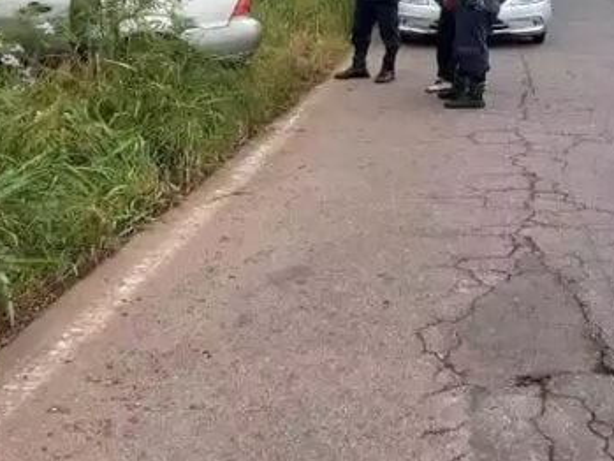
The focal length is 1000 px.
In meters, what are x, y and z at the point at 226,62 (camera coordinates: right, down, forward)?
(-0.62, -1.31, 7.79)

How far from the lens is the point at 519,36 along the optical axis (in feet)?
42.2

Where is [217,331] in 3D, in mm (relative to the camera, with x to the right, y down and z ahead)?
(-353, 401, 4042)

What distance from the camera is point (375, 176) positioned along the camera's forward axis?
6.26m

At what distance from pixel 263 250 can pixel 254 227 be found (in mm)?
378

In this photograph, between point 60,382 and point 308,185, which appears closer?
point 60,382

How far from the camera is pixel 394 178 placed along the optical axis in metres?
6.21

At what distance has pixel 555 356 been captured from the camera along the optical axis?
373cm

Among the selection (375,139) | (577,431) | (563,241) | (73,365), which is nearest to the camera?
(577,431)

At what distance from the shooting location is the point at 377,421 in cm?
330

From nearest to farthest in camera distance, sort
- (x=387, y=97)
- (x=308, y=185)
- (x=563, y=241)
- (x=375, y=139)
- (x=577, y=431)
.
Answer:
(x=577, y=431) < (x=563, y=241) < (x=308, y=185) < (x=375, y=139) < (x=387, y=97)

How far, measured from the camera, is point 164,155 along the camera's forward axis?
19.9 feet

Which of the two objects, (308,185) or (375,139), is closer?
(308,185)

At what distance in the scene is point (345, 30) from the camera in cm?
1267

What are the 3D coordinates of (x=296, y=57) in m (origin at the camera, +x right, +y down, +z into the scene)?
(-0.10, -1.71, 9.83)

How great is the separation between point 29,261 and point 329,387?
153 cm

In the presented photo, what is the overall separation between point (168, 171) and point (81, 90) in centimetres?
70

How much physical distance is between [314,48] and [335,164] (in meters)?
4.34

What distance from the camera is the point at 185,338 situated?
3999 mm

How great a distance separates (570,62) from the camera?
11.1m

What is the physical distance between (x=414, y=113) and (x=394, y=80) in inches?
73.0

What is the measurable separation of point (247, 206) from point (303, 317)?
1.65 meters

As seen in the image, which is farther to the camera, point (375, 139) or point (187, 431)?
point (375, 139)
